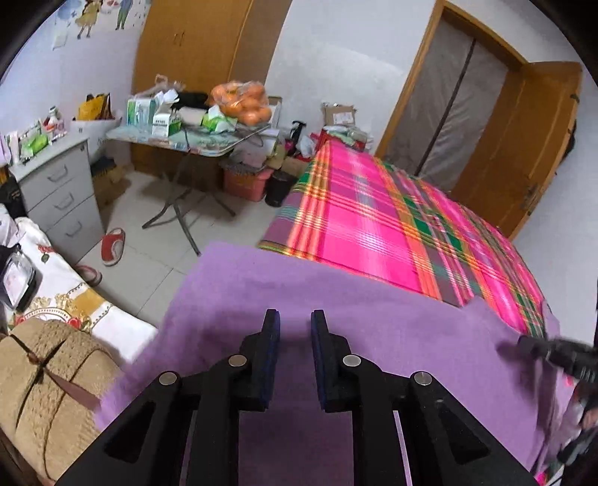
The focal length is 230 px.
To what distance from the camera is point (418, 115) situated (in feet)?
4.725

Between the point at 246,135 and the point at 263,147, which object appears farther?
the point at 263,147

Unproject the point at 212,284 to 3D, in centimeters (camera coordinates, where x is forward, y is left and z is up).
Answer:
(12.7, 5.0, -1.6)

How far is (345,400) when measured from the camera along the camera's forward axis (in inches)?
2.43

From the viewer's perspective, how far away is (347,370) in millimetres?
70

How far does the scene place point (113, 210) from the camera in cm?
108.5

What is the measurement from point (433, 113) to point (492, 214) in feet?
3.234

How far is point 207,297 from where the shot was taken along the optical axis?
0.397ft

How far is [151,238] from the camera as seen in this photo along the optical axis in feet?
3.399

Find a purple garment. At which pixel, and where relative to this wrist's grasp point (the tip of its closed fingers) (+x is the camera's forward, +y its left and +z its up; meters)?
(373,329), offset (0.008, -0.050, -0.012)

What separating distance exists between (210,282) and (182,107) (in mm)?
997

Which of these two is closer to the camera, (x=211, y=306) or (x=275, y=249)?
(x=211, y=306)

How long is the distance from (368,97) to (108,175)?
1.792 meters

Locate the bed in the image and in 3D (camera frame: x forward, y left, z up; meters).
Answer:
(392, 232), at (0.285, -0.126, 0.032)

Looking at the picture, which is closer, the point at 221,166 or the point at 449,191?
the point at 221,166

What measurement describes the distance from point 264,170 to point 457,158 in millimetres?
1677

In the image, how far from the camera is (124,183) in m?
1.216

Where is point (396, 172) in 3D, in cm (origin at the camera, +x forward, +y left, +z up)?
(52.7, -25.4, 21.6)

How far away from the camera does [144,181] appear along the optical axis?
136.5 cm
